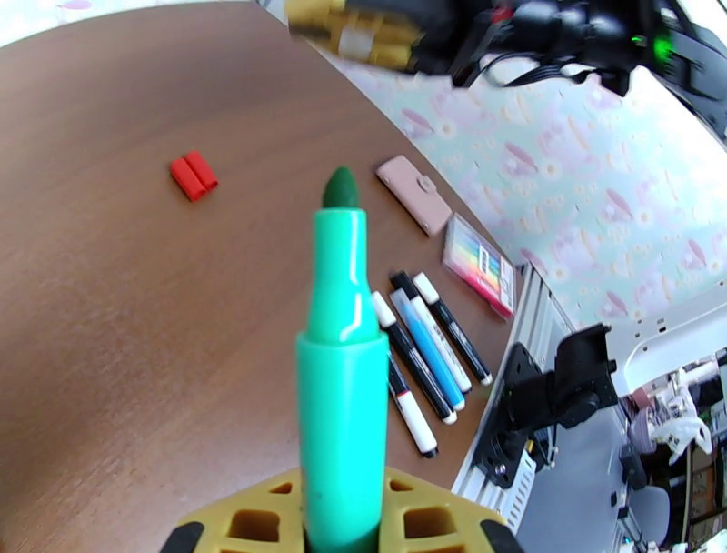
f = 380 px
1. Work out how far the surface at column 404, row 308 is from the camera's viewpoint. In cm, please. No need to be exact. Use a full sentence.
From where the picture was taken, the surface at column 404, row 308 is about 37 centimetres away.
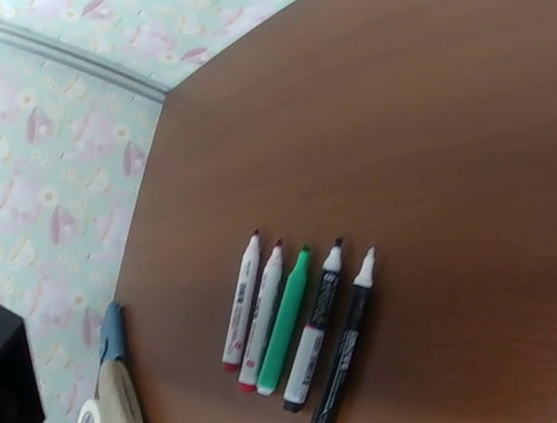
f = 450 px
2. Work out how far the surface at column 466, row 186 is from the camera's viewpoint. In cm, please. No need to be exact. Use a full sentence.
From where the picture was taken, the surface at column 466, row 186 is about 27 centimetres away.
